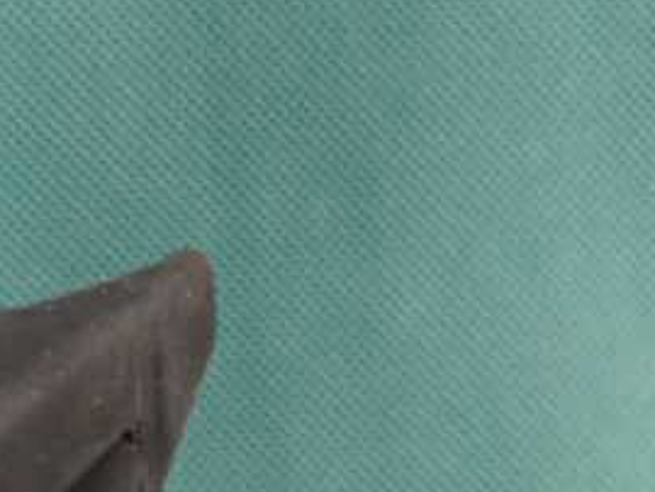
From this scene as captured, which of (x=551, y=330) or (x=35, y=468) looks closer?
(x=35, y=468)

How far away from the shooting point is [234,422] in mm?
223

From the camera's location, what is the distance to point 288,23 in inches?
8.52

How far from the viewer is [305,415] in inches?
8.79

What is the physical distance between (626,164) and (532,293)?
0.02 metres

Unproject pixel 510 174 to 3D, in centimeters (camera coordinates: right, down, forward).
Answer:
(2.6, -1.0, 21.9)

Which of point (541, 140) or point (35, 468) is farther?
point (541, 140)

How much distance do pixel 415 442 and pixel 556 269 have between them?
3.2 cm

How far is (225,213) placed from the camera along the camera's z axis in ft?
0.72

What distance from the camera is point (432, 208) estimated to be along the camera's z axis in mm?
219

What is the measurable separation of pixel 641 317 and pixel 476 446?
0.03 metres

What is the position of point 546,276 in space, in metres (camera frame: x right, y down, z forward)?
(0.031, 0.004, 0.220)

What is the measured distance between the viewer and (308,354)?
222 millimetres

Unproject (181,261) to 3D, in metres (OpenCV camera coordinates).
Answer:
(-0.015, 0.002, 0.160)

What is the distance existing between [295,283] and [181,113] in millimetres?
29

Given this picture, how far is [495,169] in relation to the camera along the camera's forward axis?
21.8 centimetres

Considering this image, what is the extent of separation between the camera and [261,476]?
22.4 cm

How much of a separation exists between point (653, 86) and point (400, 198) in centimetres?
3.9

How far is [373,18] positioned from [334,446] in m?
0.06

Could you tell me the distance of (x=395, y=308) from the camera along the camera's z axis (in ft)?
0.72
